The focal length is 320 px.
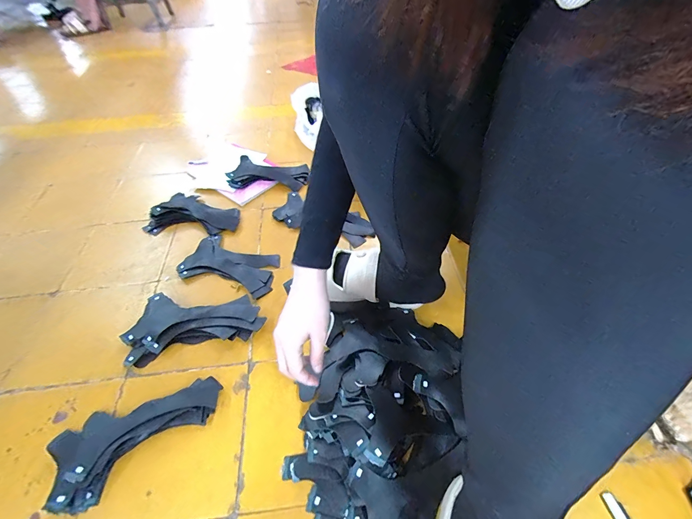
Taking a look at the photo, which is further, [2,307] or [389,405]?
[2,307]

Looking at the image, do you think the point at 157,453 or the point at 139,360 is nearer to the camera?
the point at 157,453

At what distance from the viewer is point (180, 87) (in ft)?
5.835

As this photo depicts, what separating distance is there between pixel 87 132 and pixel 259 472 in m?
1.164

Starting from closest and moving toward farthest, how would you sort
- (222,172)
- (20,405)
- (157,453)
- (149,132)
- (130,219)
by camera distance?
(157,453) → (20,405) → (130,219) → (222,172) → (149,132)

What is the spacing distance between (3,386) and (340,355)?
1.769 feet

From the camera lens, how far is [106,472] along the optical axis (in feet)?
1.383

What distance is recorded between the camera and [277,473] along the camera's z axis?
0.431 meters

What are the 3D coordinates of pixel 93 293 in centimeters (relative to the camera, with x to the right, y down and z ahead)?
(-49.6, 6.6, 63.3)

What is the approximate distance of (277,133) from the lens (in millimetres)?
1055

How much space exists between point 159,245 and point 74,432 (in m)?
0.376

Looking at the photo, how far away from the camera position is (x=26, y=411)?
18.96 inches

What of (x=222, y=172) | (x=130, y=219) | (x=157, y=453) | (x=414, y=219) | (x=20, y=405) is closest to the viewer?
(x=414, y=219)

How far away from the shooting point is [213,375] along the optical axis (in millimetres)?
516

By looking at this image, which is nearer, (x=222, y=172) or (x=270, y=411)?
(x=270, y=411)

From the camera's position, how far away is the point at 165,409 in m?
0.468

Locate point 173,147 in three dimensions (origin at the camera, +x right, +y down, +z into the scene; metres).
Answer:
(-0.578, -0.375, 1.078)

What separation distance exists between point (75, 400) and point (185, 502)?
0.822 ft

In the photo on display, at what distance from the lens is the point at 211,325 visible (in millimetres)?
563

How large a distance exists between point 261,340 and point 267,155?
614 mm

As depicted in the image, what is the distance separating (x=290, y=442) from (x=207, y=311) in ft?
0.882

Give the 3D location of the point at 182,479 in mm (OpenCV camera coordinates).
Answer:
(-217, 292, 427)

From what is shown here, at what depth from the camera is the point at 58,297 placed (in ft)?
2.053
